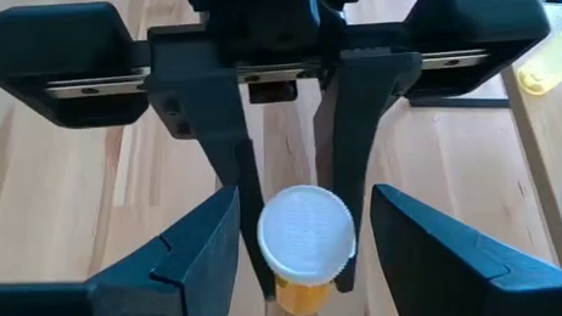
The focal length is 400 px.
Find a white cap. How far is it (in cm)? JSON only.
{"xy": [305, 221], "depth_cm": 10.4}
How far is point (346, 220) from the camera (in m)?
0.104
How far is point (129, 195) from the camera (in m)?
0.343
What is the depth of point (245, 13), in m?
0.130
